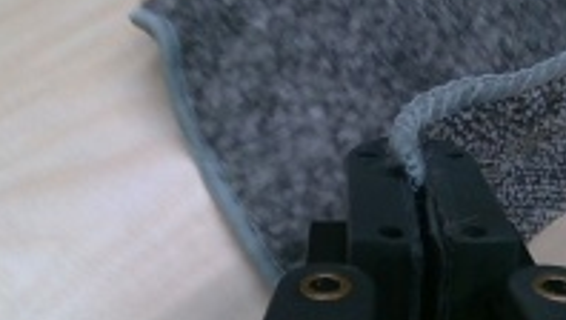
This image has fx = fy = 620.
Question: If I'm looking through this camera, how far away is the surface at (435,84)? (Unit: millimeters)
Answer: The surface at (435,84) sits about 192 millimeters away.

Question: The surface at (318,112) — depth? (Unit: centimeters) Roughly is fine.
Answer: I'd say 18 centimeters.

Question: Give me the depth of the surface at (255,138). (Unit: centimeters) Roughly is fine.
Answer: 18 centimeters or so.

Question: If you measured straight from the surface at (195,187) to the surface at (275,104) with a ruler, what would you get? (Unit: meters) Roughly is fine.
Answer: I'd say 0.03 meters.

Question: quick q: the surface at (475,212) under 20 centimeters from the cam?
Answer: Yes

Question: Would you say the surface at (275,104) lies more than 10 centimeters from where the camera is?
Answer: Yes

